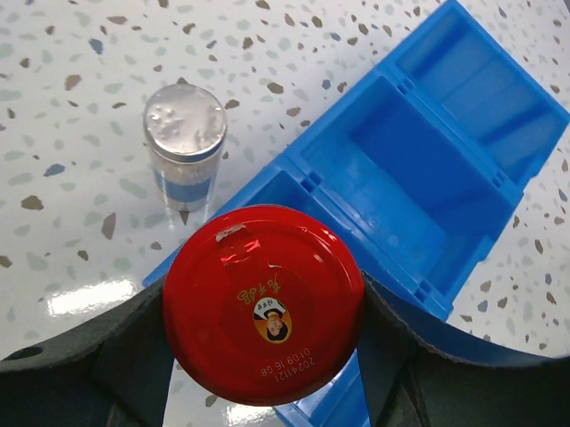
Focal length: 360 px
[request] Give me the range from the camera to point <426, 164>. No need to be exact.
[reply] The estimated depth of point <426, 164> from the camera is 40 centimeters.
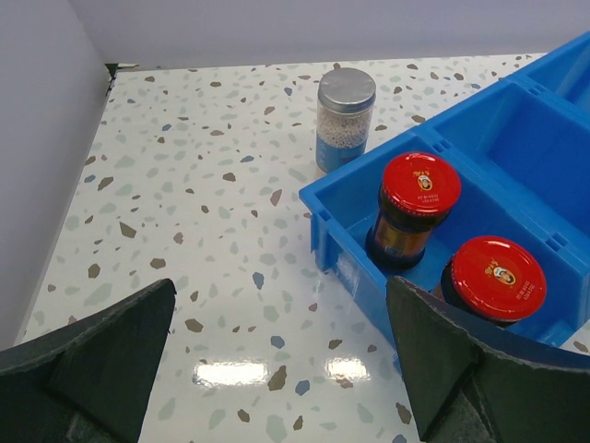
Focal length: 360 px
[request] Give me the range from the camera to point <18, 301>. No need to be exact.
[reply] The estimated depth of point <18, 301> from the camera is 41 centimeters.
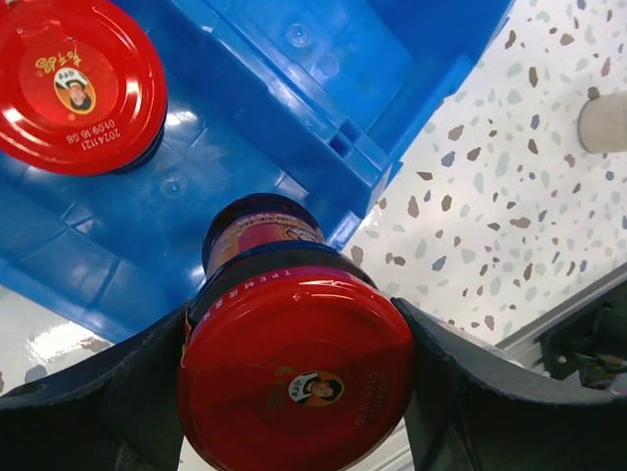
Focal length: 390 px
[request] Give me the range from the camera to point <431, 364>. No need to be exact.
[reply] The estimated depth of point <431, 364> from the camera is 9 centimeters.
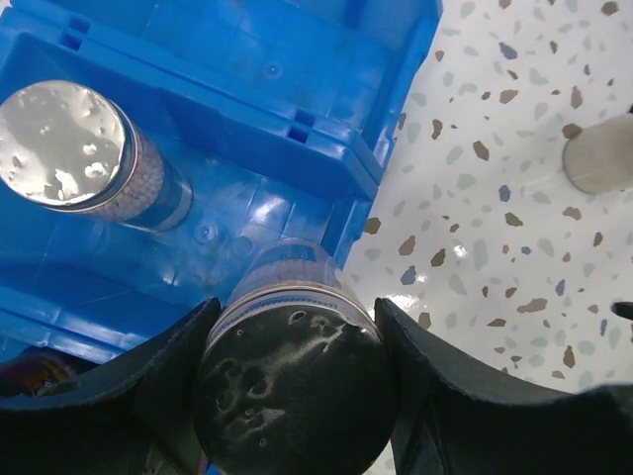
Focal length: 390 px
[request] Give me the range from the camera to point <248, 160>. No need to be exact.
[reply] The estimated depth of point <248, 160> from the camera is 30 centimeters.
